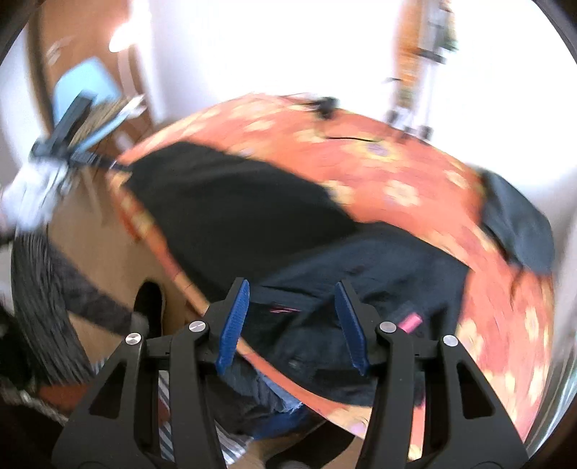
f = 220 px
Distance of pixel (168, 114) relative to the pants @ (231, 217)? Answer in a sentence. The segment joining the pants @ (231, 217) and pixel (168, 114) has a length of 1.744 m.
Kindly provide the distance between pixel (344, 397) and pixel (443, 299). Tell me briefly. Between pixel (344, 397) and pixel (443, 299), the distance is 0.166 m.
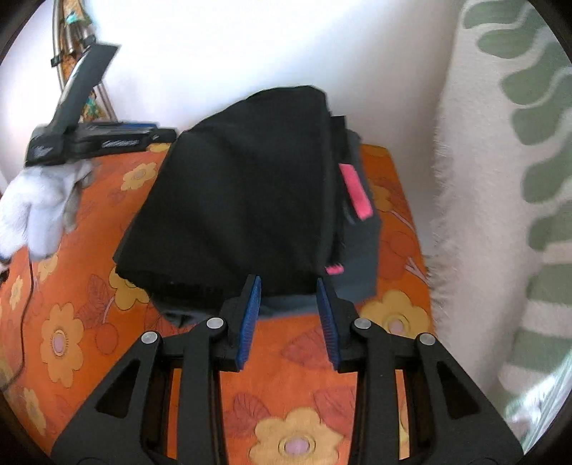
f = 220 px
Distance of the orange flowered cloth @ (300, 401) relative to the pants @ (243, 193)? Answer in a sentence. The segment joining the pants @ (243, 193) and the orange flowered cloth @ (300, 401) has a length of 0.167 m.
Kindly provide the distance between pixel (195, 279) and the white wall @ (232, 43). Answer in a sentence. Between pixel (195, 279) and the white wall @ (232, 43), the distance is 0.296 m.
